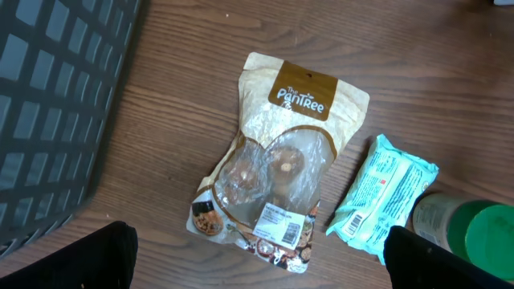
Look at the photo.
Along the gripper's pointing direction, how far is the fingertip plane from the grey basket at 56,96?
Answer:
~0.121 meters
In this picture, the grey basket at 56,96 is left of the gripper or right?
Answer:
Left
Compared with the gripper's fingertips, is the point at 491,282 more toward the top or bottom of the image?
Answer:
Bottom
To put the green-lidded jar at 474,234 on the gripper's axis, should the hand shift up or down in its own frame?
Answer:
Down
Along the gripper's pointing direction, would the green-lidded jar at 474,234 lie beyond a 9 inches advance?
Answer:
No
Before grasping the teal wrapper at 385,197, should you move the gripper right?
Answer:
Yes
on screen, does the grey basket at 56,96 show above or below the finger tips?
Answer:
Above
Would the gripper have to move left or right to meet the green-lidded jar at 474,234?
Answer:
Right
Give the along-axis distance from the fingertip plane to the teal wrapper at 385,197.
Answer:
~0.162 meters
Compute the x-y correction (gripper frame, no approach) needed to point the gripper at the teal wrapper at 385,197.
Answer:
0.141 meters right, 0.105 meters down
